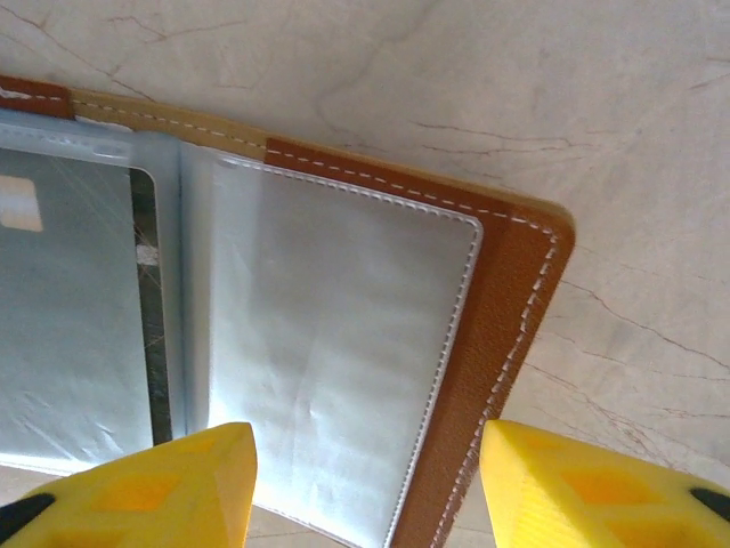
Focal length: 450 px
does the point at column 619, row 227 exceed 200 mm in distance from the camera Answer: no
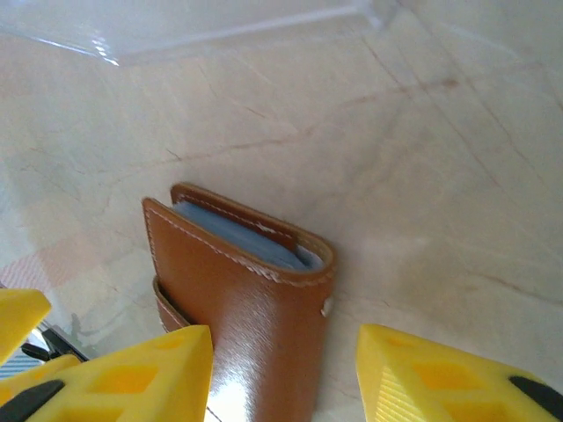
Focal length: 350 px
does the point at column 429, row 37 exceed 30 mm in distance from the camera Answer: yes
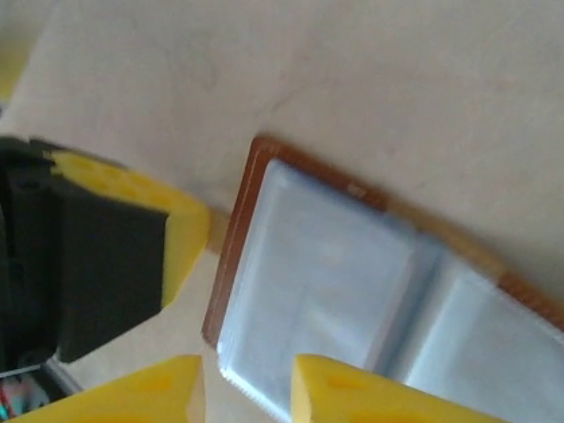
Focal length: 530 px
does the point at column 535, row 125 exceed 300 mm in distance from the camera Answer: no
